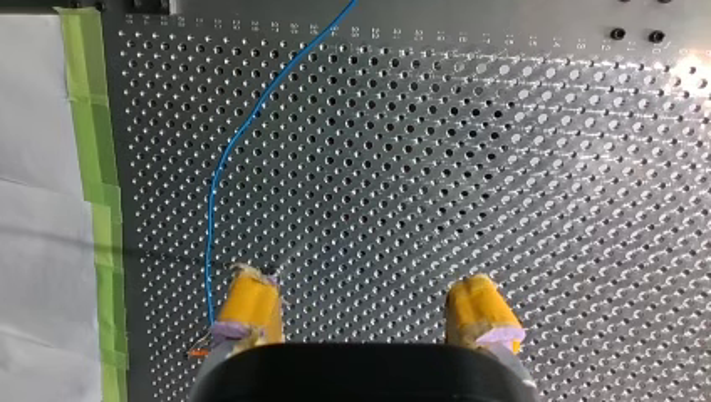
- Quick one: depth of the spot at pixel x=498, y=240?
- 50.6 cm.
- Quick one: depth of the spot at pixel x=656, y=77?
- 42.7 cm.
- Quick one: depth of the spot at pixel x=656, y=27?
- 41.5 cm.
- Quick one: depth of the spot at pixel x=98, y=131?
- 57.3 cm.
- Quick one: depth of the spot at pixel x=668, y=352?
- 50.1 cm.
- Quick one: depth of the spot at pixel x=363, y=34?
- 47.2 cm.
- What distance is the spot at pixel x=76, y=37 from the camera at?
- 54.1 cm.
